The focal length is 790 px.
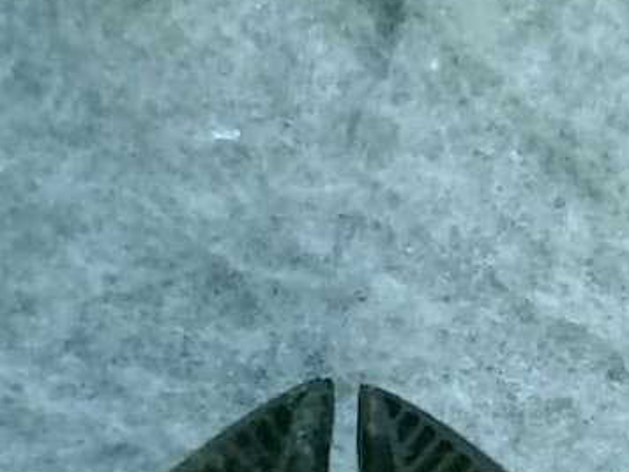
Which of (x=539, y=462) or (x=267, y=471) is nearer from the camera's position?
(x=267, y=471)

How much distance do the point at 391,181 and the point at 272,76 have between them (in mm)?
27

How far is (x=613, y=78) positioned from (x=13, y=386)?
0.370ft

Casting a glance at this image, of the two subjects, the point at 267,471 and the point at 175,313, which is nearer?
the point at 267,471

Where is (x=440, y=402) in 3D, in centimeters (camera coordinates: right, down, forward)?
(2.1, 2.8, 13.1)

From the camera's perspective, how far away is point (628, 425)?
0.130 metres

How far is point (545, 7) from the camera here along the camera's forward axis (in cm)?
13.9

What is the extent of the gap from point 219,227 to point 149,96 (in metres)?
0.025

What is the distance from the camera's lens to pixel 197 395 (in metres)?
0.132

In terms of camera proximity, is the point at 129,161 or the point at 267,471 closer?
the point at 267,471

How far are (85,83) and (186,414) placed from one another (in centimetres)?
5.7

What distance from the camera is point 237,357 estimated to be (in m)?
0.133

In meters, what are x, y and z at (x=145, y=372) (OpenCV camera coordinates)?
(-0.027, 0.022, 0.133)

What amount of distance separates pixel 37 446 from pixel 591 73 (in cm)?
11.1

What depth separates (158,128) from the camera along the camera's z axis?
13.8 cm

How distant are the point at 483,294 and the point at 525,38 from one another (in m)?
0.046

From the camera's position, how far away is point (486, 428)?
5.12 inches

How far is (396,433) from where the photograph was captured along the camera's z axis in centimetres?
10.9

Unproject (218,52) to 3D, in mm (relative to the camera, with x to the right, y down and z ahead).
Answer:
(-16, -31, 140)

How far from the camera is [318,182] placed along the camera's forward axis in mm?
136

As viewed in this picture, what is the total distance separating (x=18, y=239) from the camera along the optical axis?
0.445 feet
